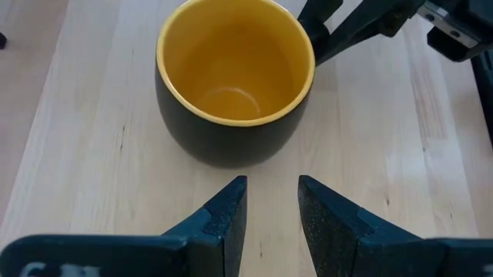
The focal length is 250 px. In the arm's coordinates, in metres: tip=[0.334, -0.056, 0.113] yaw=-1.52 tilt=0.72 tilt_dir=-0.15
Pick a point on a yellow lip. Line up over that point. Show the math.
Yellow lip: at (239, 123)
Spot straight below the gripper: (238, 208)
Offset right in the image: about -0.015 m
Offset up in the image: about 0.030 m
Image right, in the arm's axes = (cos(yaw), sin(yaw)) = (cos(-1.52), sin(-1.52)) = (0.051, -0.999)
Image up, in the arm's axes = (-sin(yaw), cos(yaw)) = (0.999, 0.051)
Move = offset right * image right + offset up * image up = -0.015 * (0.051, -0.999) + 0.030 * (0.999, 0.051) = (0.029, 0.017) m
New position = tip + move = (0.334, -0.056) + (0.029, 0.017) = (0.363, -0.039) m
Distance to move = sqrt(0.029^2 + 0.017^2) = 0.034 m
Lined up before moving (within 0.02 m)? 0.034 >= 0.02, so no
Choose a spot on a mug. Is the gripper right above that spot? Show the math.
Mug: at (236, 61)
Spot straight below the gripper: (238, 208)
Offset right in the image: about -0.011 m
Offset up in the image: about 0.105 m
Image right, in the arm's axes = (cos(yaw), sin(yaw)) = (cos(-1.52), sin(-1.52)) = (0.051, -0.999)
Image up, in the arm's axes = (-sin(yaw), cos(yaw)) = (0.999, 0.051)
Move = offset right * image right + offset up * image up = -0.011 * (0.051, -0.999) + 0.105 * (0.999, 0.051) = (0.104, 0.016) m
New position = tip + move = (0.334, -0.056) + (0.104, 0.016) = (0.438, -0.040) m
Distance to move = sqrt(0.104^2 + 0.016^2) = 0.105 m
Lined up (within 0.02 m)? 0.105 >= 0.02, so no
